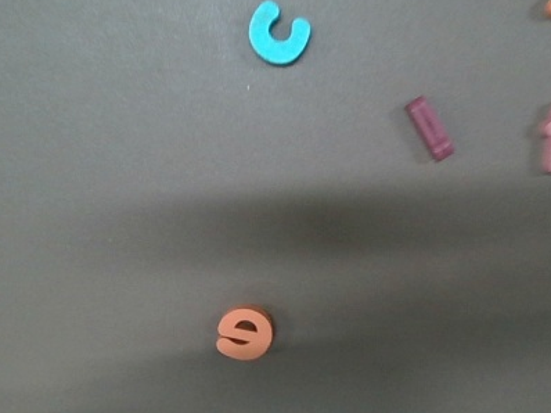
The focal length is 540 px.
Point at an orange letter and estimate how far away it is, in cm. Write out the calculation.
Pixel: (240, 341)
Opposite edges: (219, 333), (273, 333)
Size in the image = 273 - 219 = 54 px
Real size ≈ 2.5 cm
Distance from the camera = focal length · real size / size in the image = 540 · 2.5 / 54 = 25.0 cm
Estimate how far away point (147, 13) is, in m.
0.222
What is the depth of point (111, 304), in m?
0.249
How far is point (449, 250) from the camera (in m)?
0.251
